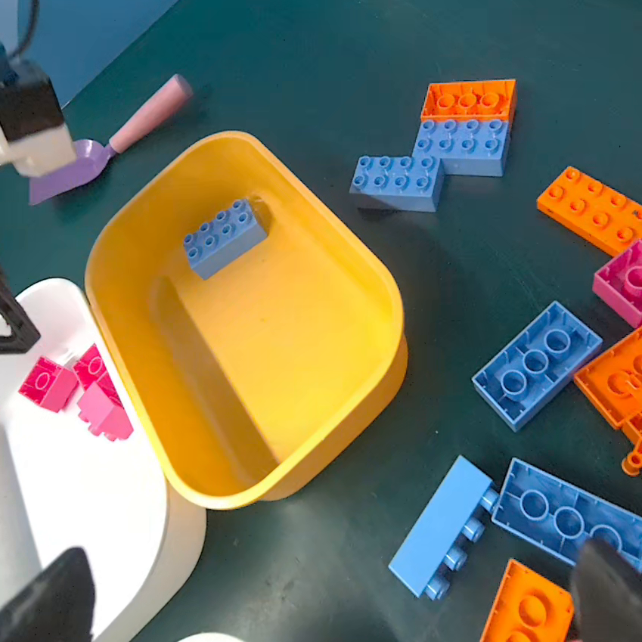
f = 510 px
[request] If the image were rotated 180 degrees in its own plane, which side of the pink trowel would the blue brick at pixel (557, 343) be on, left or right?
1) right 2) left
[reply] 2) left
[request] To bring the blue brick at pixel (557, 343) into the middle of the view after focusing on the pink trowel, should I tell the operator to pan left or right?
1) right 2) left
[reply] 1) right
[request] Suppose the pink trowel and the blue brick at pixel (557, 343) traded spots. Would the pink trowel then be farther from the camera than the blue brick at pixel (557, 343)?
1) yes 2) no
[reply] 2) no
